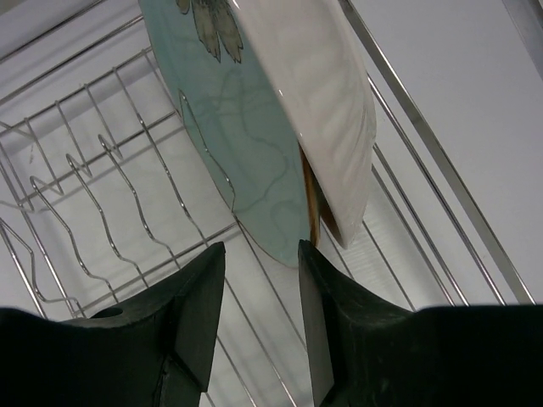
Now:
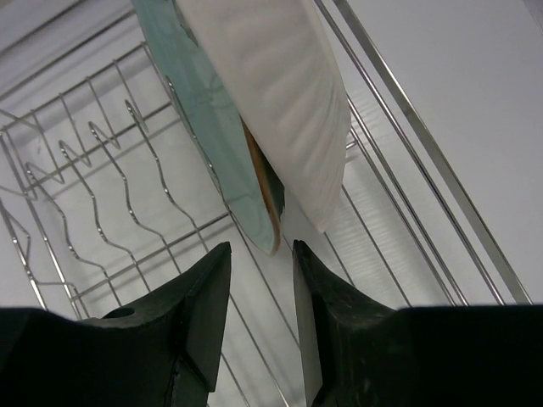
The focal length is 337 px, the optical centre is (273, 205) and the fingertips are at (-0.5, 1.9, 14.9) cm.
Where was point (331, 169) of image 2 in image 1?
[364, 182]
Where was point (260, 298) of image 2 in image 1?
[268, 303]
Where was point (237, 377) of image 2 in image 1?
[246, 383]
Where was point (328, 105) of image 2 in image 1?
[362, 119]
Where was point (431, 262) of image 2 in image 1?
[431, 264]
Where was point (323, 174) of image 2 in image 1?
[358, 186]
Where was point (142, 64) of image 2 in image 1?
[143, 71]
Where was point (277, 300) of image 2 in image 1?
[284, 305]
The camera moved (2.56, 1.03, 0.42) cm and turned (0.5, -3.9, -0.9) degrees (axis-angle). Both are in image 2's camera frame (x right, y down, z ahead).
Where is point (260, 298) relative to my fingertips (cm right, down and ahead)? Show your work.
Match in image 1: (268, 303)
Lens distortion: small
Without the rotation = (268, 303) rotated by (-0.5, 3.9, 0.9) degrees = (289, 306)
Parallax in x = 289 − 260 = 29 px
Pixels from centre = 289 − 273 = 16 px
Depth = (focal length × move right − pixels from centre × move ahead) ÷ parallax = (337 × 2.56 − 16 × 0.42) ÷ 29 = (862.72 − 6.72) ÷ 29 = 856 ÷ 29 = 29.5 cm
Right of the camera = (x − centre x) × depth ÷ focal length = (260 − 273) × 29.5 ÷ 337 = -1.1 cm
Down from the camera = (y − centre y) × depth ÷ focal length = (298 − 205) × 29.5 ÷ 337 = 8.1 cm
From the fingertips = (right, down, depth) − fingertips = (-1.1, 8.1, 29.5) − (-0.5, 1.9, 14.9) = (-0.6, 6.2, 14.6) cm
Between the fingers? no
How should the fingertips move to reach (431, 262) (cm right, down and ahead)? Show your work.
Match in image 1: (431, 264)
Lens distortion: small
Without the rotation = (431, 264) rotated by (-0.5, 3.9, 0.9) degrees = (459, 272)
Parallax in x = 459 − 431 = 28 px
Pixels from centre = 459 − 273 = 186 px
Depth = (focal length × move right − pixels from centre × move ahead) ÷ parallax = (337 × 2.56 − 186 × 0.42) ÷ 28 = (862.72 − 78.12) ÷ 28 = 784.6 ÷ 28 = 28.0 cm
Right of the camera ≈ 13.3 cm
Down from the camera ≈ 4.7 cm
From the fingertips = (right, down, depth) − fingertips = (13.3, 4.7, 28.0) − (-0.5, 1.9, 14.9) = (13.8, 2.8, 13.1) cm
Between the fingers? no
